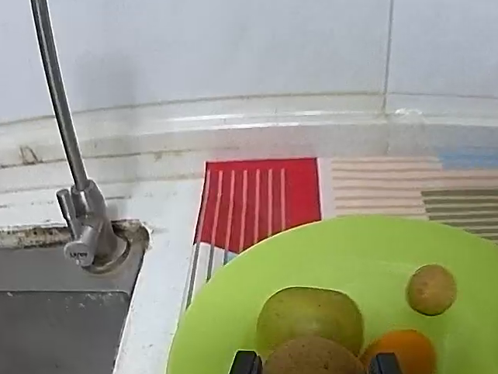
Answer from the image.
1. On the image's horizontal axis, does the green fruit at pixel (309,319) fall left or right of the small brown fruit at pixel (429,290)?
Left
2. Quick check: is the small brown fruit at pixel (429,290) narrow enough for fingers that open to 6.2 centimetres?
Yes
